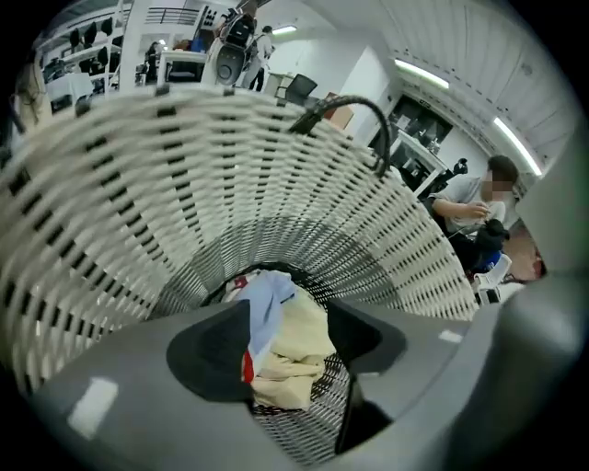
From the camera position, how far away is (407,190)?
0.168m

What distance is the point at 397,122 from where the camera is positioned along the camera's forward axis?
313.0 centimetres

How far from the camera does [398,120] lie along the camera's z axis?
10.034 feet

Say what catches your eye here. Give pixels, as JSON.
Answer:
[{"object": "woven wall", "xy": [166, 183]}]

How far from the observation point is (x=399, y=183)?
0.551ft

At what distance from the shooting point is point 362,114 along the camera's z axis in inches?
109.81
